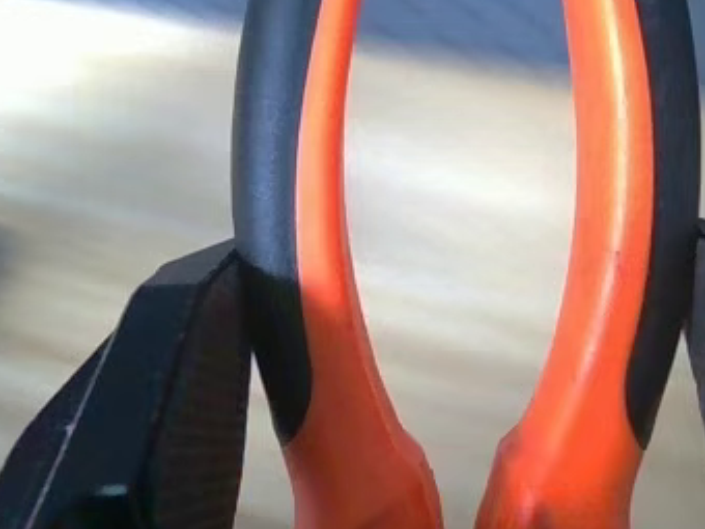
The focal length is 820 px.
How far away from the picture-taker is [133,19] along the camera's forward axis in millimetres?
354

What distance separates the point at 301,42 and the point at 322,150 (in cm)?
1.3

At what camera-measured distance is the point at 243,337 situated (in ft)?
0.30

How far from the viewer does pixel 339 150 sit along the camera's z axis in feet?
0.31

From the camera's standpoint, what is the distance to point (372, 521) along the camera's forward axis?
0.09 meters

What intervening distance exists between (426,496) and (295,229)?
32mm

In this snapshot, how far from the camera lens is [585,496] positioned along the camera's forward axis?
3.29 inches

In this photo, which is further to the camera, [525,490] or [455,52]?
[455,52]

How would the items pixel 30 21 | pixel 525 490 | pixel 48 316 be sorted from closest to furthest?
pixel 525 490, pixel 48 316, pixel 30 21

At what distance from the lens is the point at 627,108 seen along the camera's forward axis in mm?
89

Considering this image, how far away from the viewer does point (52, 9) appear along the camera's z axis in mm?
367

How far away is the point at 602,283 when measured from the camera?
88mm

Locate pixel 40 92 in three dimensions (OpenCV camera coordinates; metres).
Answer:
(-0.131, -0.072, 0.342)

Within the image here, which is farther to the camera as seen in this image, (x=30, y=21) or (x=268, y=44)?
(x=30, y=21)

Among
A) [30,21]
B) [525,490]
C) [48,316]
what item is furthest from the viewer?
[30,21]

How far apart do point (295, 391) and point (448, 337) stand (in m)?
0.17

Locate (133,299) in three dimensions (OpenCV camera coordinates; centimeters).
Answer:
(-2.1, 0.3, 8.1)

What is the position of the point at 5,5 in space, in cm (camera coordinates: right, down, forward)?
(-16.1, -12.0, 37.4)

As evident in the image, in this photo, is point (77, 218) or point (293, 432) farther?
point (77, 218)

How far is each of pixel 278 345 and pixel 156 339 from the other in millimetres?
16

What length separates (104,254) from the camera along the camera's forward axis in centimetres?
29.5

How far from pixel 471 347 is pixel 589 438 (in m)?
0.17
